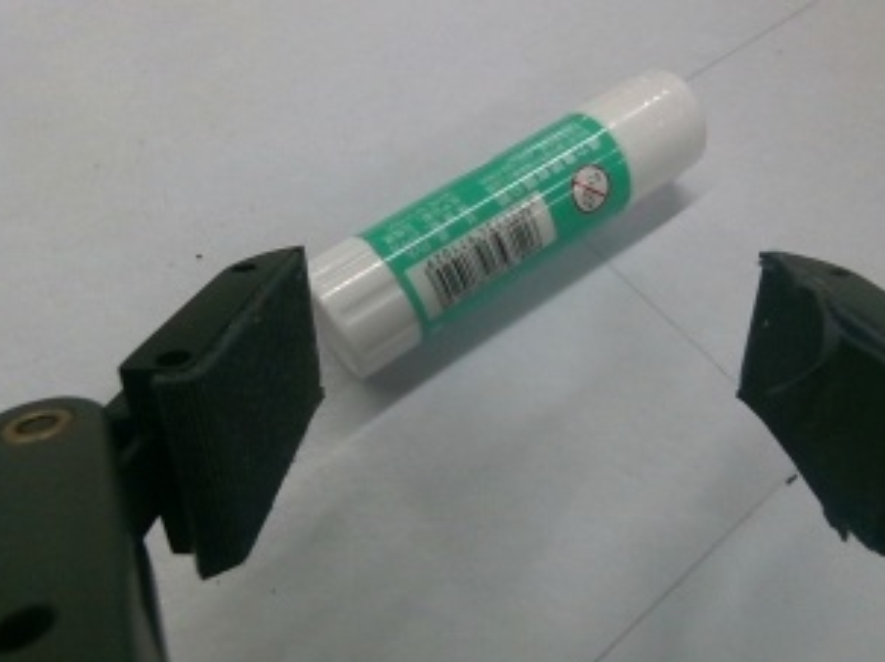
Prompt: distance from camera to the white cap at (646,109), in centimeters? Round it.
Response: ~14 centimeters

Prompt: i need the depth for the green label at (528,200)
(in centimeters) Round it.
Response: ~13 centimeters

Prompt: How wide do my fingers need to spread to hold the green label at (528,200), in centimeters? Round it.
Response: ~2 centimeters

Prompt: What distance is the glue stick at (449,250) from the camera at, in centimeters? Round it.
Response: ~12 centimeters

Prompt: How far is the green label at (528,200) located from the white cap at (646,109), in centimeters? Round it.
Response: ~4 centimeters

